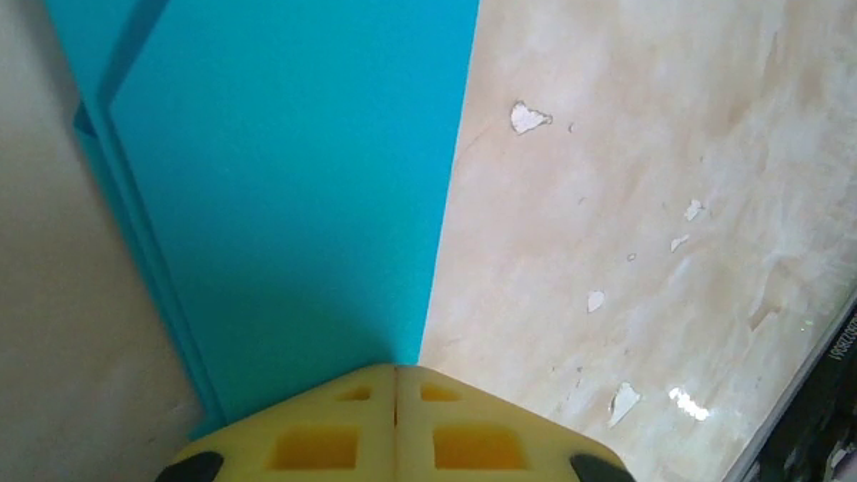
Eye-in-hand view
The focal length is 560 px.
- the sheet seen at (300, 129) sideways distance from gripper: Left: 0.5 in
